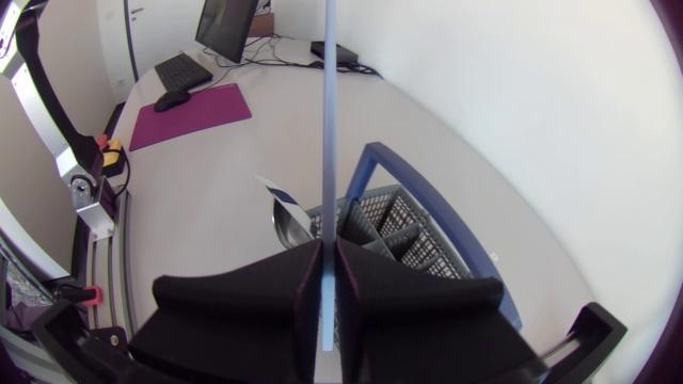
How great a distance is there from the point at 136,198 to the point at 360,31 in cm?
105.9

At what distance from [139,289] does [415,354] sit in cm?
40.7

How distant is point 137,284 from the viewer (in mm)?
261

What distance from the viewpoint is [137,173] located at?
1.351 feet

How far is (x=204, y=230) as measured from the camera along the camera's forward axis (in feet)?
1.166

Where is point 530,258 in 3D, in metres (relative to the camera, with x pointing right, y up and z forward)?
(0.447, -0.177, 0.386)

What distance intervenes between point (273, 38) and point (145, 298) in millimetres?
1394

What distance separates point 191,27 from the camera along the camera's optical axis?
5.136ft

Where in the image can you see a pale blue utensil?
(329, 128)

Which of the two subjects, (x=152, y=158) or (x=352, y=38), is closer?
(x=152, y=158)

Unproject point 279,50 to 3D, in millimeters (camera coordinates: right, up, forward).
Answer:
(-257, 632, 1047)

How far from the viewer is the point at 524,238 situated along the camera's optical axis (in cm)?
42.5

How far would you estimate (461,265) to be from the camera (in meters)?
0.242

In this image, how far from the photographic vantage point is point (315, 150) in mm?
533

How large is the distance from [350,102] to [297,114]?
185 mm

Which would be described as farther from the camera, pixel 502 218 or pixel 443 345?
pixel 502 218

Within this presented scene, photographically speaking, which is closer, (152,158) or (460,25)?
(152,158)

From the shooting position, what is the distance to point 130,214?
34.1 cm
